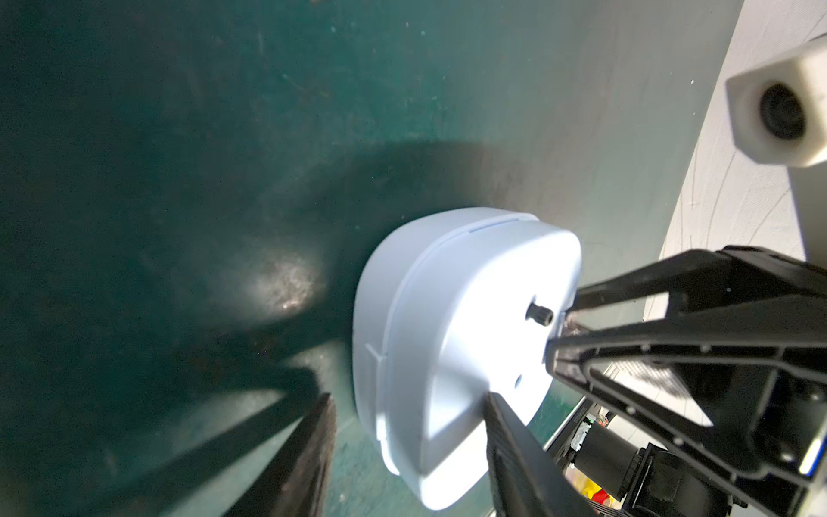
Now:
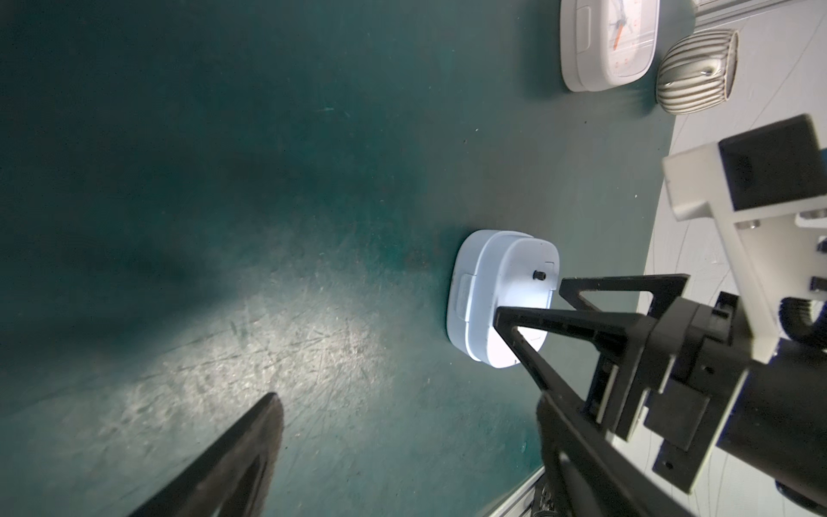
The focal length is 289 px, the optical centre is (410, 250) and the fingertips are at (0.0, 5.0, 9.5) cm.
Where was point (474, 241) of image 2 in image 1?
[394, 257]
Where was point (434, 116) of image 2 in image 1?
out of view
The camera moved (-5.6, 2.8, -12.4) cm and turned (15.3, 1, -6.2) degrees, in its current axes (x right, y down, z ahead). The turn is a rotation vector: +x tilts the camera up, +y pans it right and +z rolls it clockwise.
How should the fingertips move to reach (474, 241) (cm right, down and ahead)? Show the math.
Match in image 1: (394, 257)
Lens distortion: small
With the camera's turn undone = (394, 257) rotated by (-15.3, -1, 6.2) degrees = (383, 334)
Parallax in y = 334 − 241 = 93 px
Pixels from centre = 334 − 250 = 84 px
Depth = (focal length × move down − pixels from centre × move ahead) ÷ parallax = (289 × 2.8 − 84 × (-12.4)) ÷ 93 = (809.2 − (-1041.6)) ÷ 93 = 1850.8 ÷ 93 = 19.9 cm
Right of the camera = (x − centre x) × depth ÷ focal length = (474 − 410) × 19.9 ÷ 289 = 4.4 cm
Down from the camera = (y − centre y) × depth ÷ focal length = (241 − 250) × 19.9 ÷ 289 = -0.6 cm
Offset = (right, down, depth) − fingertips = (4.4, -0.6, 19.9) − (0.0, 5.0, 9.5) = (4.4, -5.6, 10.4) cm
Would closing now pinch that exact spot? no
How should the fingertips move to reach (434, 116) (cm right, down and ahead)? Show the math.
Match in image 1: out of view, so can't triangulate
Depth ≈ 17.5 cm
Right of the camera ≈ 1.5 cm
Down from the camera ≈ -7.6 cm
Offset = (right, down, depth) − fingertips = (1.5, -7.6, 17.5) − (0.0, 5.0, 9.5) = (1.5, -12.6, 8.0) cm
Would closing now pinch that exact spot? no
